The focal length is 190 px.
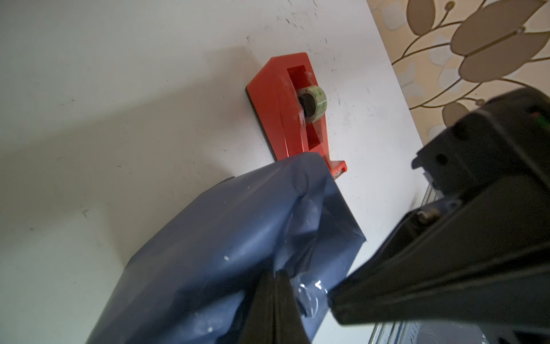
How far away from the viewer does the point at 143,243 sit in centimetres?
17.0

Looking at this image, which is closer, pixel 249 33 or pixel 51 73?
pixel 51 73

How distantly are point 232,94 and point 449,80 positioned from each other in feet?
1.968

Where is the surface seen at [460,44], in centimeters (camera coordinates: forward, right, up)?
(46.6, 45.6, 29.0)

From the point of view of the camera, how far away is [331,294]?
0.278ft

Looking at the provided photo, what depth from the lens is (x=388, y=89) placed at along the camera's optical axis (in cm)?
48.4

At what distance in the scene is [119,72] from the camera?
17.8 cm

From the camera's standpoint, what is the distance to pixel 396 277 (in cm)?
7.5

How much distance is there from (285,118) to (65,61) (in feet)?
0.650

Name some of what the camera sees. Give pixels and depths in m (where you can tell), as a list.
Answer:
- folded paper (227, 238)
- red tape dispenser (282, 119): 0.222 m

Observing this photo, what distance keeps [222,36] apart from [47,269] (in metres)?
0.269

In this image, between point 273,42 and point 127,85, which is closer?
point 127,85

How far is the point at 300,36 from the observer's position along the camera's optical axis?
0.326 meters

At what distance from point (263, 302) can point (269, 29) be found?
12.99 inches

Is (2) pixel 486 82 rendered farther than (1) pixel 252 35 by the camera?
Yes

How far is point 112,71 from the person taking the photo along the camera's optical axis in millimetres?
175

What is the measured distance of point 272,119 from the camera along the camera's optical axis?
23.2 cm

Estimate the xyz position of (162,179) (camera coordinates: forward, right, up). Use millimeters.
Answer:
(185, -107, -8)
